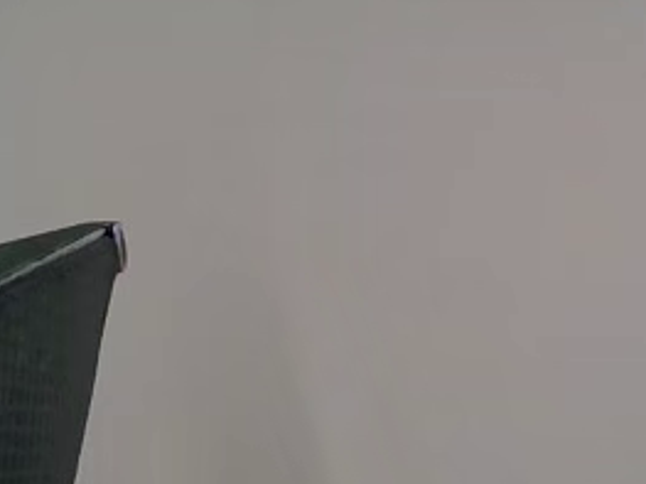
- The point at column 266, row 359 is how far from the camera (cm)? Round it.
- 19 centimeters.
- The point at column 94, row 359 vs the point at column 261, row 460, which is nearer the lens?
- The point at column 94, row 359.
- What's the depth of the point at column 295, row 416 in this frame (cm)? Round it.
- 18 centimeters.
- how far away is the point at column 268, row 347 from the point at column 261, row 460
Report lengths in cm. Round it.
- 3 centimeters.
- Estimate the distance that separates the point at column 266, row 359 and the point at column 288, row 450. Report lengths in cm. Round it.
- 2 centimeters.
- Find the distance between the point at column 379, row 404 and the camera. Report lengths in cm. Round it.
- 19 centimeters.
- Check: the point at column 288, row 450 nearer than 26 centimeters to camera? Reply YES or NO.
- YES.
